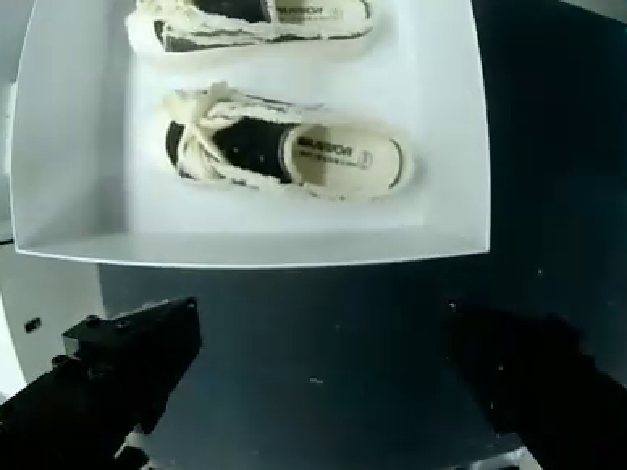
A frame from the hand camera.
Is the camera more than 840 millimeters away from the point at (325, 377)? nope
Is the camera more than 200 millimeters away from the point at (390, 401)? yep
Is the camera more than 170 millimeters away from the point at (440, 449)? yep
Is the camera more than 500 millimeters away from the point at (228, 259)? nope
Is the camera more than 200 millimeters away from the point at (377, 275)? yep
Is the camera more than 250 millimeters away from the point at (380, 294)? yep
